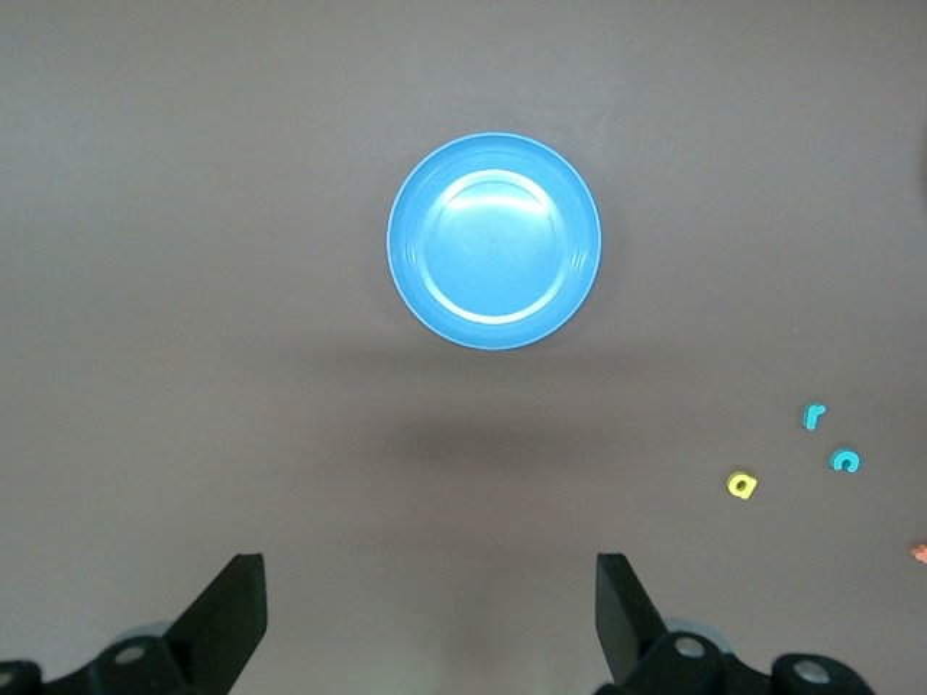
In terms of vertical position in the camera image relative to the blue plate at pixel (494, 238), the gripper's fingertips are further down.
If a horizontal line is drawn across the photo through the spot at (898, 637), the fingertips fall above it.
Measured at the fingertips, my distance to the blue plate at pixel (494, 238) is 41.3cm.
